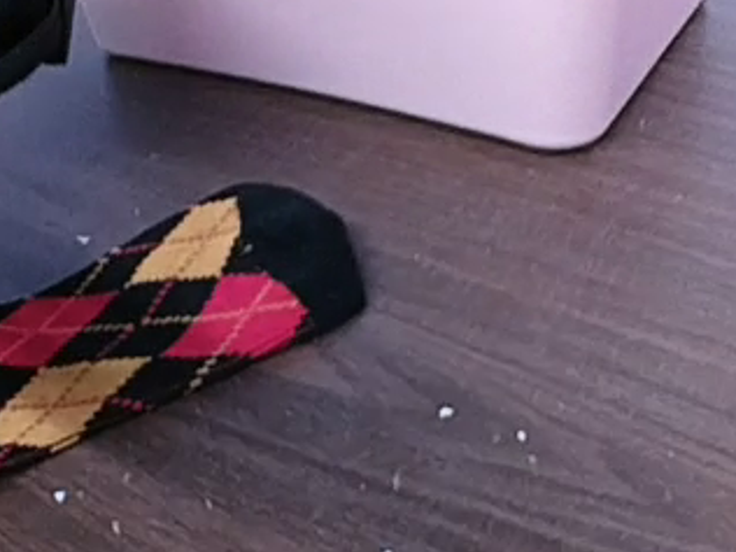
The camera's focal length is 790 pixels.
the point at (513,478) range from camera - 19.2 centimetres.
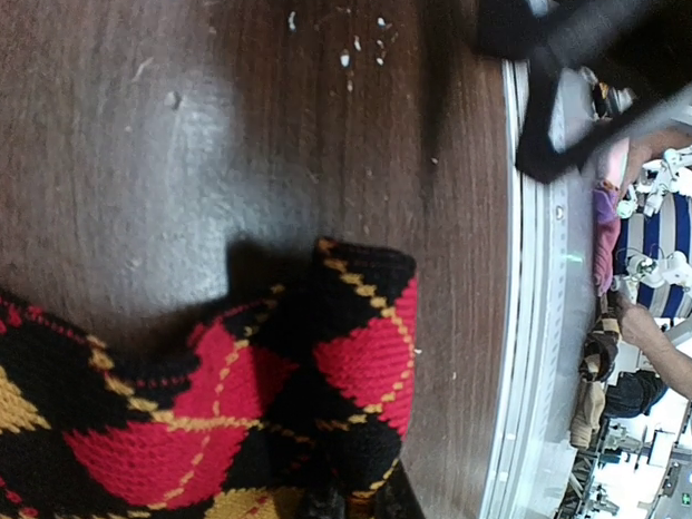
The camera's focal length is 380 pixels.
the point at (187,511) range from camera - 5.4 centimetres.
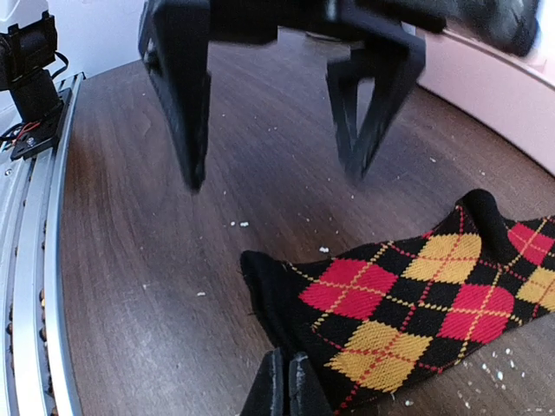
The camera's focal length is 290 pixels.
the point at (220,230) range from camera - 17.4 centimetres.
